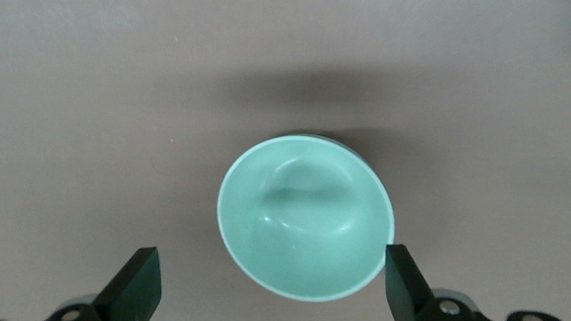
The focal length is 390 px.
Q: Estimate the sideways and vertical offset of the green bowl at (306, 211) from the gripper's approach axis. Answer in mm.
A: right by 19 millimetres and down by 48 millimetres
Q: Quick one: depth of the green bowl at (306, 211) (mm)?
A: 341 millimetres
